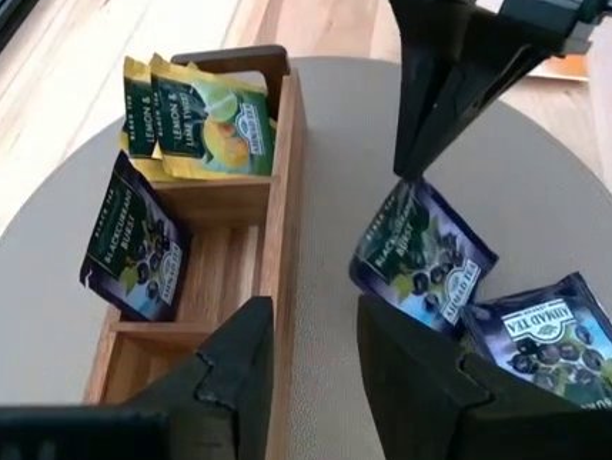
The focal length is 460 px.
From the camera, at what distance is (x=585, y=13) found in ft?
0.499

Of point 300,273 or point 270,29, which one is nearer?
point 300,273

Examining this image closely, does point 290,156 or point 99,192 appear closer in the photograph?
point 290,156

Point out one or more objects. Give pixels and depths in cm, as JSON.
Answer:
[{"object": "wooden tray", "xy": [286, 163], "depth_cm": 23.9}, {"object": "dark blue-black tea packet", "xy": [421, 256], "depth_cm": 21.7}]

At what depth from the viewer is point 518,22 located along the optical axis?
0.160m

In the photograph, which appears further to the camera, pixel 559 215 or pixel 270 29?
pixel 270 29

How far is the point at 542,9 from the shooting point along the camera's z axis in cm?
15.6

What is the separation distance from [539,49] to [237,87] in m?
0.159

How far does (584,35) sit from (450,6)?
1.75 inches

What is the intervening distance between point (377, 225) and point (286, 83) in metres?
0.111

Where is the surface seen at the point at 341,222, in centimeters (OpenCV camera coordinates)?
(2.0, -0.4, 27.2)

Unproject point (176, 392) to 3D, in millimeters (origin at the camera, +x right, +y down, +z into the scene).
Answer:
(-18, 22, 62)

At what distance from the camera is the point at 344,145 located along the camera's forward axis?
0.302 metres

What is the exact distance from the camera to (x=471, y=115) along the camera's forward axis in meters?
0.192

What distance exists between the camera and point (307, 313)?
24.4 cm

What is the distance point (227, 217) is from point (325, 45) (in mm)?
177

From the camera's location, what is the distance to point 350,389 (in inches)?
8.73

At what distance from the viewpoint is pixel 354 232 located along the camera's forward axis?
267mm
